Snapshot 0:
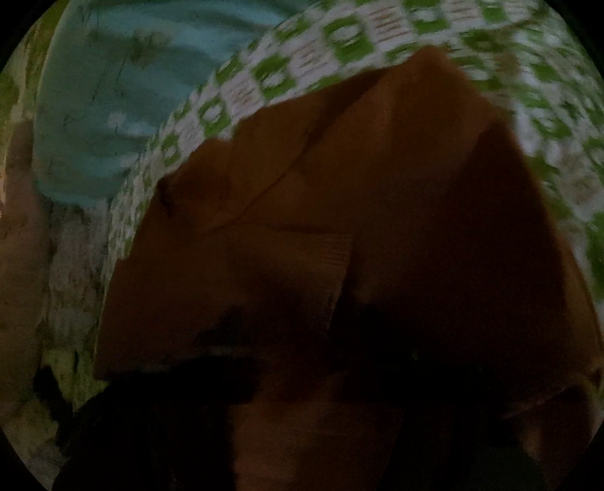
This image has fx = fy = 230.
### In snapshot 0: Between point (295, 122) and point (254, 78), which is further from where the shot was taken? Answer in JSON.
{"value": "point (254, 78)"}

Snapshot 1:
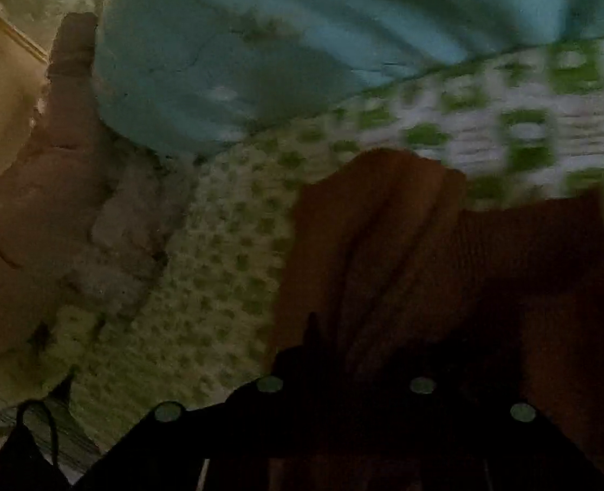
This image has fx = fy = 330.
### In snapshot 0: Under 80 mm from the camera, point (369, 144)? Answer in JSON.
{"value": false}

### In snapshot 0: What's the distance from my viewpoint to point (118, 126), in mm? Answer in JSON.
{"value_mm": 248}

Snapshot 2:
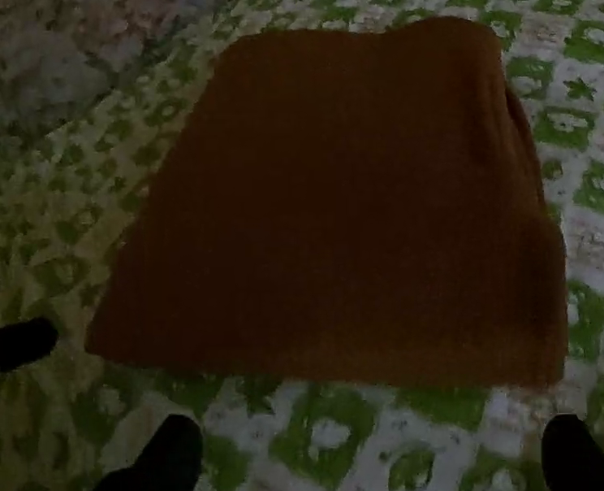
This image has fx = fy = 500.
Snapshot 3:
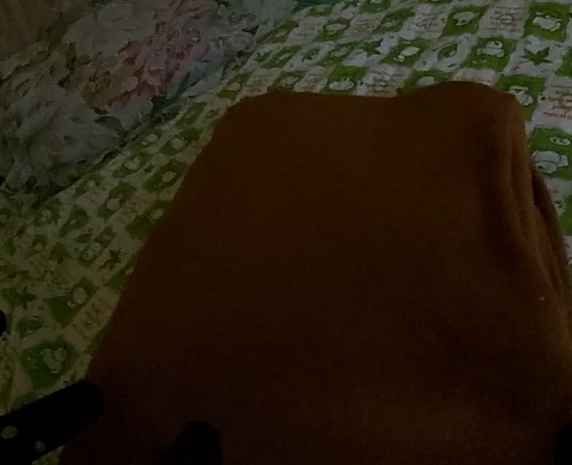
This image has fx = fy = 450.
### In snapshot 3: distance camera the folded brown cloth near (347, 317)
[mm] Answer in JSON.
{"value_mm": 180}

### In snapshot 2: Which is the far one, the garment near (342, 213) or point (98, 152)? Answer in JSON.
{"value": "point (98, 152)"}

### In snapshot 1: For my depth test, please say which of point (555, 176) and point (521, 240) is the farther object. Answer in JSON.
{"value": "point (555, 176)"}

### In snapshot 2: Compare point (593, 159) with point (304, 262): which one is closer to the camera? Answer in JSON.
{"value": "point (304, 262)"}

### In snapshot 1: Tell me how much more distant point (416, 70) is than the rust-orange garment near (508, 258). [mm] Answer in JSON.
{"value_mm": 97}

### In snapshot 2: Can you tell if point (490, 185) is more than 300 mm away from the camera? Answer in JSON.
{"value": false}

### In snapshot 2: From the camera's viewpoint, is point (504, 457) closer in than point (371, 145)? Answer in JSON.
{"value": true}

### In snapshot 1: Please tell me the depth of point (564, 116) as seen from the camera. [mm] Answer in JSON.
{"value_mm": 145}

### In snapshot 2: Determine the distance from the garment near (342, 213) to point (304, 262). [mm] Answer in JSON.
{"value_mm": 32}

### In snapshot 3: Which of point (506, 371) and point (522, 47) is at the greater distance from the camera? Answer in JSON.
{"value": "point (522, 47)"}

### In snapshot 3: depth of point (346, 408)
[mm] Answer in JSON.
{"value_mm": 151}

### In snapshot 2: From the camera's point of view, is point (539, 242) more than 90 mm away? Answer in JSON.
{"value": true}

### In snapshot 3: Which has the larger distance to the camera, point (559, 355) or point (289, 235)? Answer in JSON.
{"value": "point (289, 235)"}

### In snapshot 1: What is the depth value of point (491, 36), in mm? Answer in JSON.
{"value_mm": 173}

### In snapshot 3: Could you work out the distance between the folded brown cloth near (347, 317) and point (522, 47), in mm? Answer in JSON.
{"value_mm": 291}

